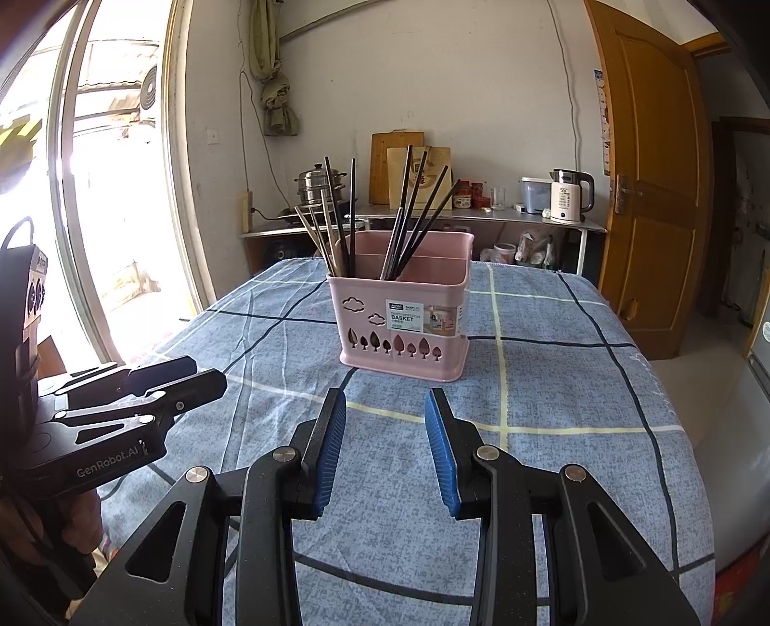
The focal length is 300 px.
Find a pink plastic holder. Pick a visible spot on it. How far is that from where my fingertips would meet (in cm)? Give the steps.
Where the fingertips would meet: at (385, 405), depth ≈ 12.9 cm
Pink plastic holder: at (402, 327), depth ≈ 30.1 cm
Forward = object depth - fingertip depth = 30.1 - 12.9 = 17.2 cm
Right of the fingertips ≈ 1.9 cm
Down from the fingertips ≈ -3.3 cm
Distance = √(forward² + right² + down²) = √(17.2² + 1.9² + (-3.3)²) = 17.6 cm
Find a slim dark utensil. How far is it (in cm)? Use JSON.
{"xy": [407, 255], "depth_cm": 30.2}
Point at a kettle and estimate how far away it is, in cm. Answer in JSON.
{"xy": [568, 207], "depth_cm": 99.9}
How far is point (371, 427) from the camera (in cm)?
25.9
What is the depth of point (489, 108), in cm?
122.6
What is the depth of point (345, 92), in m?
1.378
